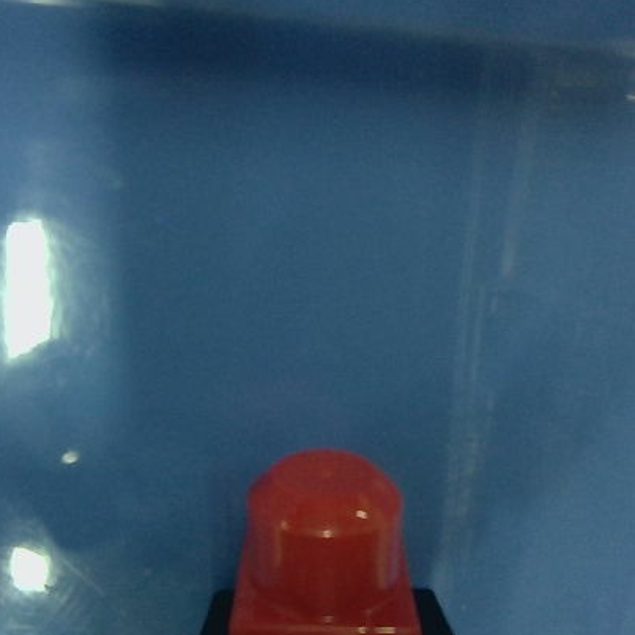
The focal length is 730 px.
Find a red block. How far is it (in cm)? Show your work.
Location: (323, 621)
Edge pixels: (235, 598), (412, 598)
Size in pixels = 412 − 235 = 177 px
True size ≈ 3.1 cm
Depth = focal length × true size / size in pixels = 730 × 3.1 / 177 = 12.8 cm
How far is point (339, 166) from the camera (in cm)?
13.1
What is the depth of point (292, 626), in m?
0.122
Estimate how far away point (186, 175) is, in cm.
12.8
